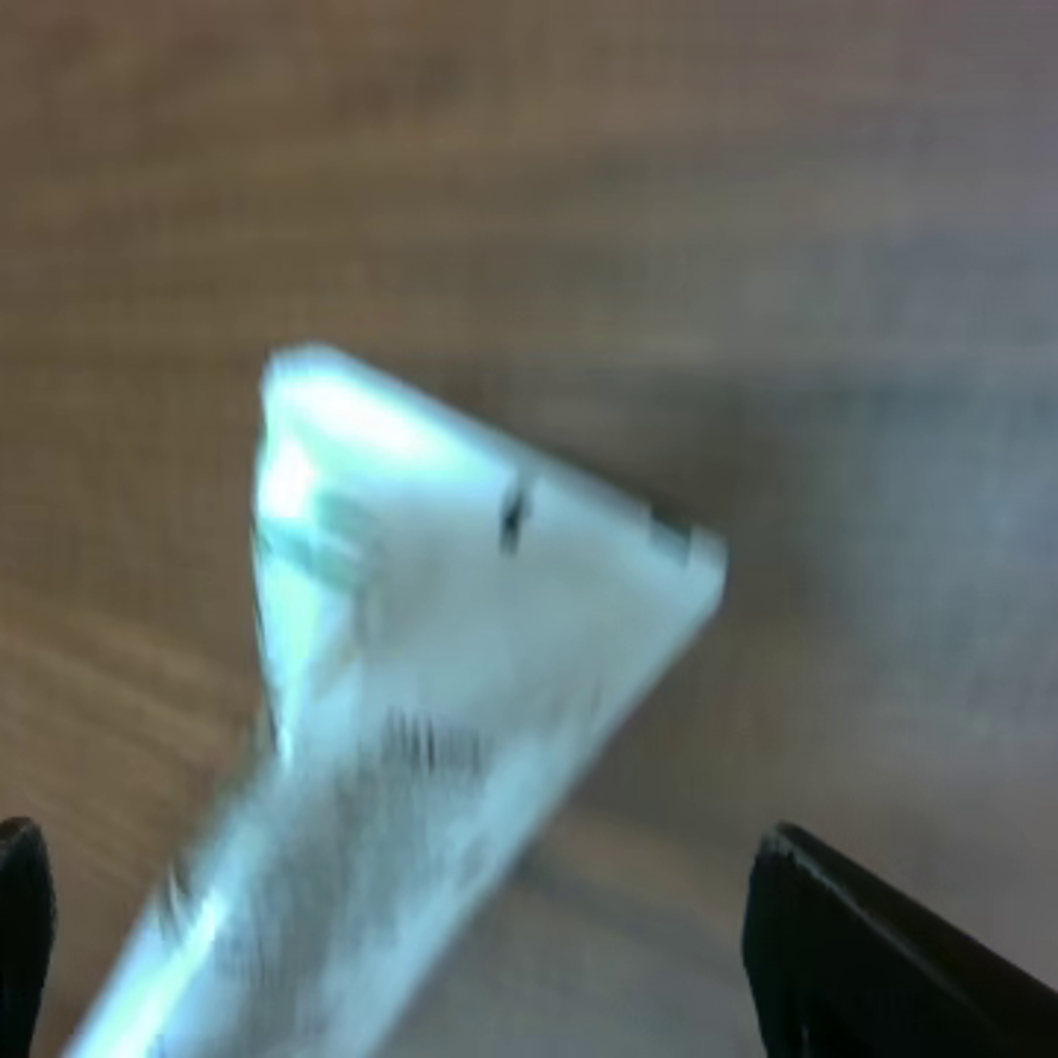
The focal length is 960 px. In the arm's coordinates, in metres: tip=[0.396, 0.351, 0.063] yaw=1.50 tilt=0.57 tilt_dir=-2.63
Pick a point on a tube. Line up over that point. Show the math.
Tube: at (424, 718)
Where the gripper would land: (524, 754)
Gap right in the picture ~ -0.015 m
Gap up in the picture ~ 0.006 m
Picture right, in the arm's axes = (cos(yaw), sin(yaw)) = (cos(1.50), sin(1.50)) = (0.071, 0.997)
Picture up, in the arm's axes = (-sin(yaw), cos(yaw)) = (-0.997, 0.071)
Move = gap right * picture right + gap up * picture up = -0.015 * (0.071, 0.997) + 0.006 * (-0.997, 0.071) = (-0.007, -0.015) m
Target = tip + move = (0.396, 0.351) + (-0.007, -0.015) = (0.389, 0.336) m
Length of the move = sqrt((-0.007)**2 + (-0.015)**2) = 0.017 m
Lined up to begin with (within 0.02 m)? 0.017 < 0.02, so yes
